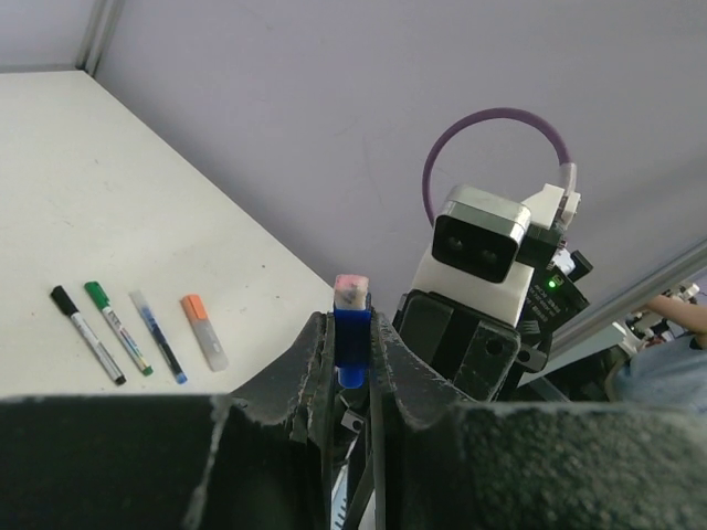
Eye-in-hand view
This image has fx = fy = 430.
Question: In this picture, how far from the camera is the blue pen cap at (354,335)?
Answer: Looks like 0.138 m.

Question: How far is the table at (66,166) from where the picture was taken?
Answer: About 0.635 m from the camera.

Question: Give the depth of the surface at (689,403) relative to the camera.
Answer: That's 1.533 m.

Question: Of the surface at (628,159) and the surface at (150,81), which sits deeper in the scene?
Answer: the surface at (150,81)

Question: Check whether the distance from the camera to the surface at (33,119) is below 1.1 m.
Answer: Yes

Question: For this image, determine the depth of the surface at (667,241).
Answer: It's roughly 0.652 m from the lens.

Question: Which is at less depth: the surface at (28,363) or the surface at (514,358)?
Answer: The surface at (514,358) sits closer.

